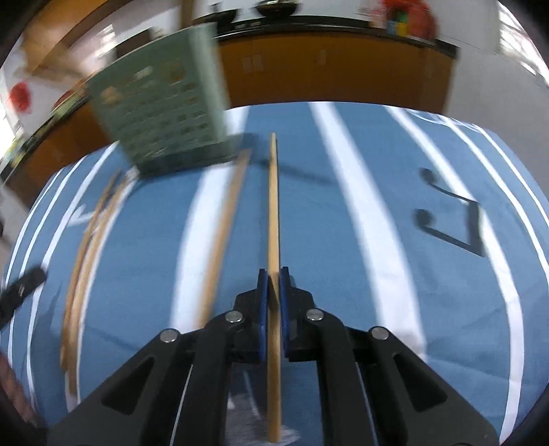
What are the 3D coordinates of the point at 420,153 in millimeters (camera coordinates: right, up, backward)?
(179, 86, -201)

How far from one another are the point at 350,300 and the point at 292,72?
1320mm

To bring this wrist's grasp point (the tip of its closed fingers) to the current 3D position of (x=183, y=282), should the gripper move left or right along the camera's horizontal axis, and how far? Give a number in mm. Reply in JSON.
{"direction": "left", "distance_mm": 65}

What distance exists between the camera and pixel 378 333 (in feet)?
0.209

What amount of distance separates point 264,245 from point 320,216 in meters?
0.048

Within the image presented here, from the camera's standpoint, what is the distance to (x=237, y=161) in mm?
210

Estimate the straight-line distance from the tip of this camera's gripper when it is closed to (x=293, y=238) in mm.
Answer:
35

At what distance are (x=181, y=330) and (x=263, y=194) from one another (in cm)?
12.3

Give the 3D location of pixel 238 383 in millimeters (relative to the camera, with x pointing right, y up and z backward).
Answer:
(-20, -90, -93)

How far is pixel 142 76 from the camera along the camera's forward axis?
0.120 m

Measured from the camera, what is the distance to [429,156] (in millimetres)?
197

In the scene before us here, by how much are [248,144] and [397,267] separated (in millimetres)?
196

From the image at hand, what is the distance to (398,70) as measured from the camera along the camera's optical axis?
0.946 meters

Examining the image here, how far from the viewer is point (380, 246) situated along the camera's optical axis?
13.6 cm

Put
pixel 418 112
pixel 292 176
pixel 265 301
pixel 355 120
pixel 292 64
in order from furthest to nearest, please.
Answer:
pixel 292 64 → pixel 418 112 → pixel 355 120 → pixel 292 176 → pixel 265 301

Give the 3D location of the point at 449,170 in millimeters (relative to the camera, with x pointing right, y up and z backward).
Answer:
(210, 64, -181)

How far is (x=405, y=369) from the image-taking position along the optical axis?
47 mm

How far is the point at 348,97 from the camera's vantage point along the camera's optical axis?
3.822 ft

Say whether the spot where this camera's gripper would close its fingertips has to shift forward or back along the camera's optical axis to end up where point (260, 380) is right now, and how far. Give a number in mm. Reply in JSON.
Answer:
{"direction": "back", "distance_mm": 36}

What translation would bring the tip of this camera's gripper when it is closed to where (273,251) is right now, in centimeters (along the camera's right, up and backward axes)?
(-0.1, 1.8, -1.2)

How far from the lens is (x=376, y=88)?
1.085 meters

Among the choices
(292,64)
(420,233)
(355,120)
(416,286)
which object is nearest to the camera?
(416,286)

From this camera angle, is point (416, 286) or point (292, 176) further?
point (292, 176)

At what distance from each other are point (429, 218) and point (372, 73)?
1393 mm

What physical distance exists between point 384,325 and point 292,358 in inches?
2.82

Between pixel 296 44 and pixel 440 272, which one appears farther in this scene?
pixel 296 44

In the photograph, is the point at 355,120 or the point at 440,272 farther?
the point at 355,120
